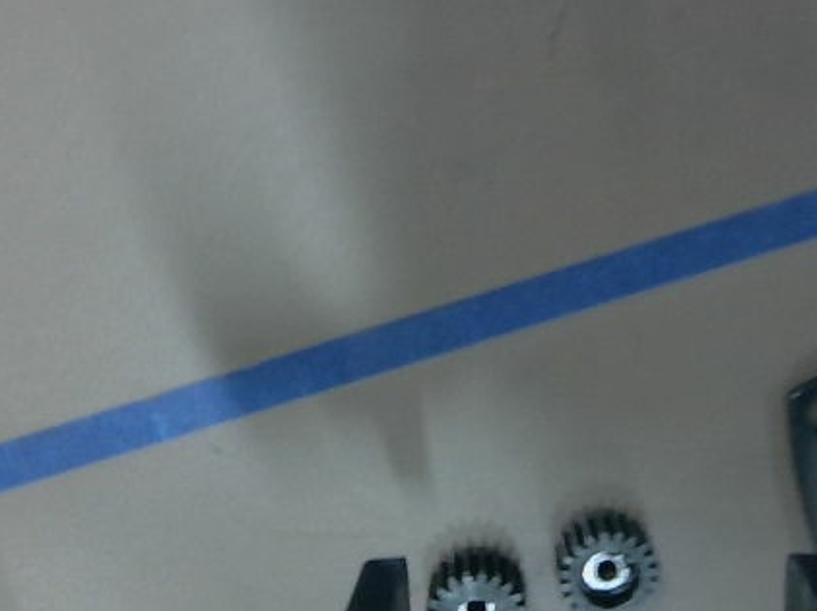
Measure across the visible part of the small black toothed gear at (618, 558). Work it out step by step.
Actual size ≈ 2.2 cm
Endpoints: (559, 578), (652, 547)
Size in pixels = √((652 − 559)² + (578 − 547)²) = 98 px
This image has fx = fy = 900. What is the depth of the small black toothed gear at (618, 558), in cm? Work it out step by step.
Distance from the camera = focal length × actual size ÷ size in pixels = 900 × 2.2 ÷ 98 = 20.2 cm
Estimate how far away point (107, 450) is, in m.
0.187
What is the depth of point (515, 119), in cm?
18.0
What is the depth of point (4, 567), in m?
0.190
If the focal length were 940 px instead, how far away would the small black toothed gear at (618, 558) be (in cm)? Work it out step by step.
Distance from the camera = focal length × actual size ÷ size in pixels = 940 × 2.2 ÷ 98 = 21.1 cm
